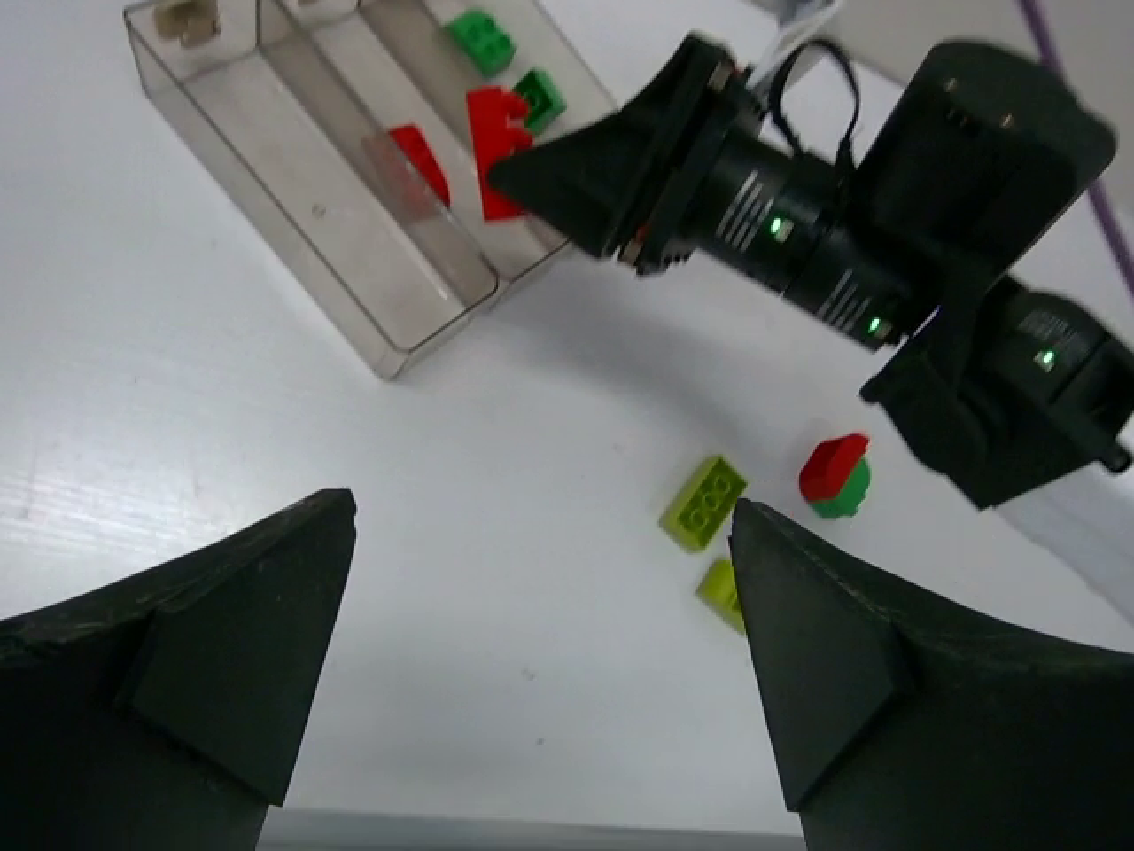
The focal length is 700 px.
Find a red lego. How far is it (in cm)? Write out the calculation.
Pixel: (828, 468)
Edges: (807, 500), (851, 434)
Size in pixels = sqrt((851 - 807)**2 + (500 - 434)**2) = 79 px
Physical size ~ 6.1 cm
Depth = focal length * physical size / size in pixels = 700 * 6.1 / 79 = 54.1 cm
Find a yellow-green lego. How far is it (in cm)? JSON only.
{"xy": [699, 509], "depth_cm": 48.2}
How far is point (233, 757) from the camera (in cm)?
9.7
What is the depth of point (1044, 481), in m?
0.27
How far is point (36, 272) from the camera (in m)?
0.37
